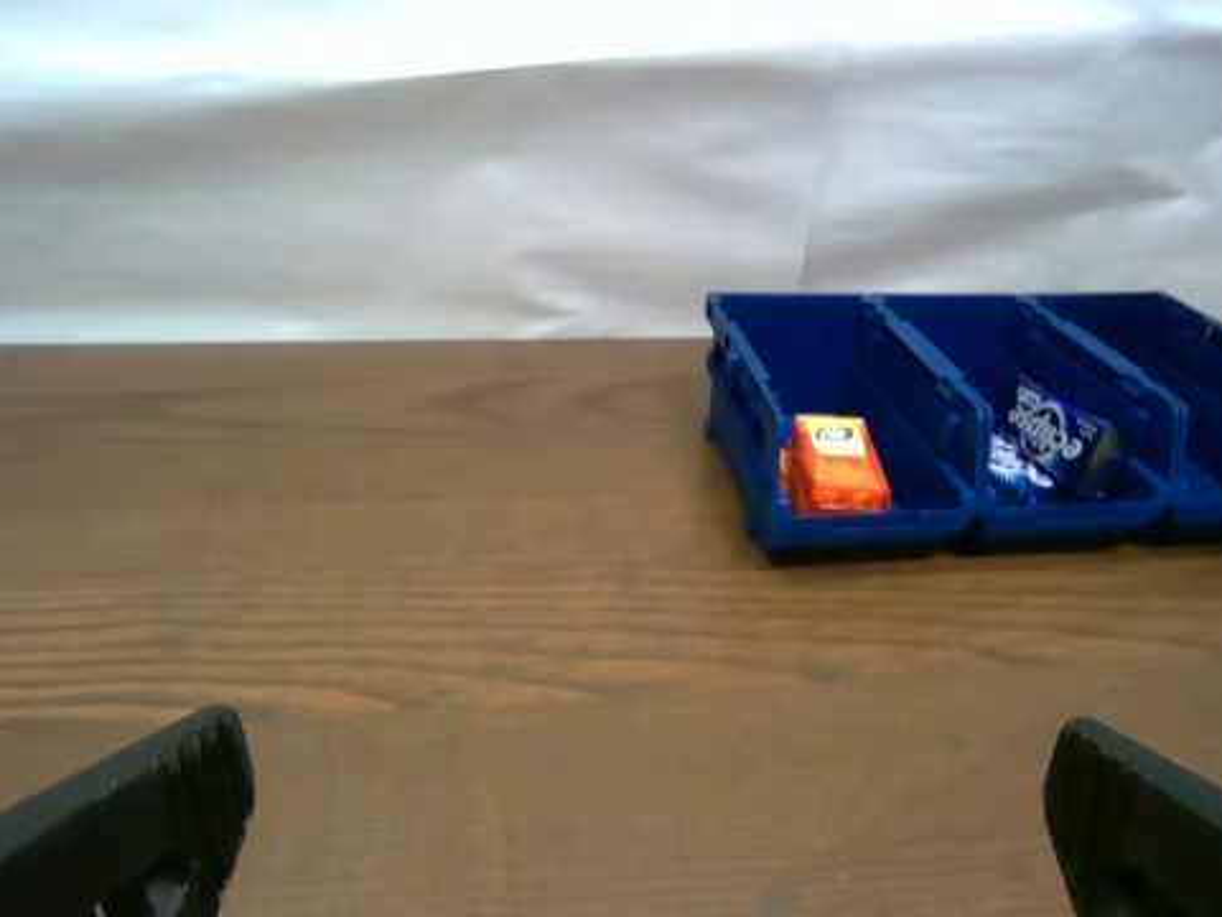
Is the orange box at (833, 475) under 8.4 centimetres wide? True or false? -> true
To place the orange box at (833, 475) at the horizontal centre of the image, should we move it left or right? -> left
